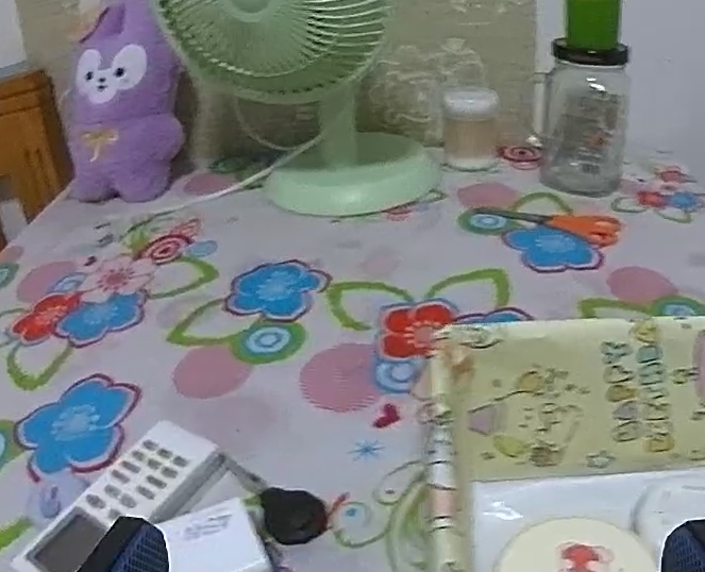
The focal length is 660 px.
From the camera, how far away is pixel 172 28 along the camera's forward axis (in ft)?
1.699

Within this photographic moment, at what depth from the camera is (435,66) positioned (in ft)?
2.230

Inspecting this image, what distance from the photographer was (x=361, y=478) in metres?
0.323

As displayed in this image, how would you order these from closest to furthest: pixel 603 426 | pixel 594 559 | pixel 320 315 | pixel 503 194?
pixel 594 559, pixel 603 426, pixel 320 315, pixel 503 194

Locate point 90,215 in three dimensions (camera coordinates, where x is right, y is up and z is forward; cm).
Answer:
(-27.7, 7.8, 65.3)

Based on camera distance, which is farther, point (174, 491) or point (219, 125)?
point (219, 125)

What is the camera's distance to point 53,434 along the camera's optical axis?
372 millimetres

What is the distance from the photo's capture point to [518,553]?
25.5 centimetres

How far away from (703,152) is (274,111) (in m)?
0.501

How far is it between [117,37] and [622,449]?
62.1 cm

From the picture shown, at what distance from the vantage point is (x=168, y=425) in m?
0.342

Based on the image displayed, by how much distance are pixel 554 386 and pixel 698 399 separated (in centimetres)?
7.1

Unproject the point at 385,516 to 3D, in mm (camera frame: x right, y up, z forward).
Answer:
(15, -110, 301)

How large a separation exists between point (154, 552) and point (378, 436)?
25.1cm

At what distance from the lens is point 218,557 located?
259 millimetres

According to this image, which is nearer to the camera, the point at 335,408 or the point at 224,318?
the point at 335,408

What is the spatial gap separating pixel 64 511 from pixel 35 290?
29.2 centimetres

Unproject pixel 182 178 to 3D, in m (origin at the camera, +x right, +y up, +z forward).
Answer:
(-0.190, 0.121, 0.707)

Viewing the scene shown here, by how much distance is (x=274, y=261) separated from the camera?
1.719 ft

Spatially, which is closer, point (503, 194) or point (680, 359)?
point (680, 359)

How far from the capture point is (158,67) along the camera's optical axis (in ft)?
2.075

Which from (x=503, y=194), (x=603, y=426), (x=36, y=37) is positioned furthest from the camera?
(x=36, y=37)

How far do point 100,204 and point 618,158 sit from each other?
1.733 feet
